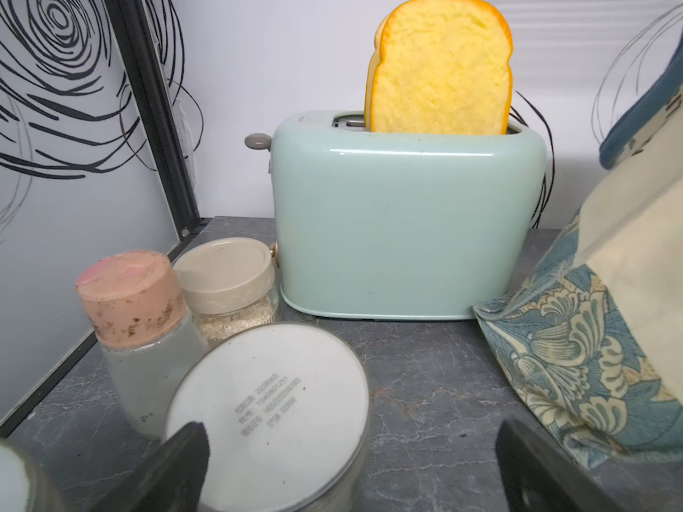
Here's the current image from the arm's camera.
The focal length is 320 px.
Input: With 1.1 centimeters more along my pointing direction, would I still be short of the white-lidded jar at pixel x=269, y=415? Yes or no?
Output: Yes.
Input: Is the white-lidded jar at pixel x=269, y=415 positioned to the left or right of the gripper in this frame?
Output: For the white-lidded jar at pixel x=269, y=415, it's left.
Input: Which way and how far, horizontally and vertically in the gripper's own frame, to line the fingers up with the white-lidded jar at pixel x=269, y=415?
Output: It's 3.3 centimeters left and 2.3 centimeters down in the gripper's frame.
